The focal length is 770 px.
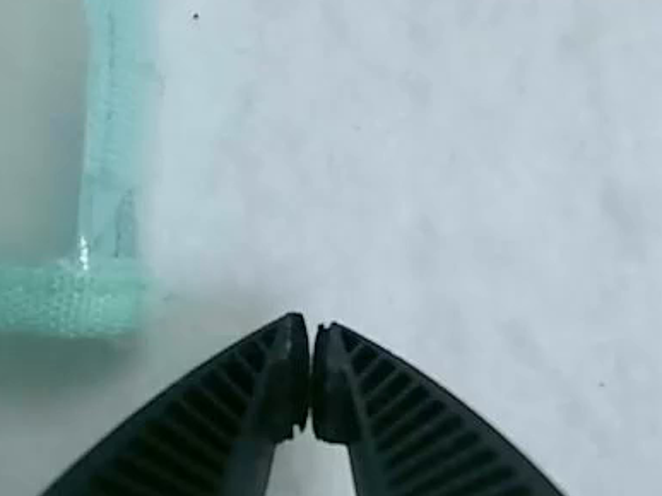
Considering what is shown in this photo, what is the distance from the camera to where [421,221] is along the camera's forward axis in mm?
181

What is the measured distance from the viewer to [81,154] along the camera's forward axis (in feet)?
0.553

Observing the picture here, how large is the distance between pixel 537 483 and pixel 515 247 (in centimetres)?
9.5

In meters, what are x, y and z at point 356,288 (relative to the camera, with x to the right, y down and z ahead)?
(0.006, 0.009, 0.178)

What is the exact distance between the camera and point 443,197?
7.16 inches

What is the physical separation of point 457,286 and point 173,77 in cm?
8.2

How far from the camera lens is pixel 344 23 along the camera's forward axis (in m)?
0.184

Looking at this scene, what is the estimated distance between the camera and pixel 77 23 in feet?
0.562

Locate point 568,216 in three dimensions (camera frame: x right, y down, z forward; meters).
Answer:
(0.057, -0.008, 0.184)

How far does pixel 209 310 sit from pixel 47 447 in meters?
0.044

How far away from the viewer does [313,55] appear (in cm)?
18.3

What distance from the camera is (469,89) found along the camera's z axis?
7.29 inches

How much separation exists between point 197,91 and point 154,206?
2.8cm

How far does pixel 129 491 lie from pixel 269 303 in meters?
0.086

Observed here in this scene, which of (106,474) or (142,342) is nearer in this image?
(106,474)

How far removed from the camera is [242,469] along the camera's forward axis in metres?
0.102

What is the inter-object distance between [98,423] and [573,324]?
0.355 ft

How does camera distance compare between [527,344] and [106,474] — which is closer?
[106,474]

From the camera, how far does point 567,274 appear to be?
0.182 metres

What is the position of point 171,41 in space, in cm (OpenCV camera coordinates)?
(-3.7, -4.8, 18.1)

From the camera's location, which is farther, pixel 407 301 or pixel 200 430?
pixel 407 301
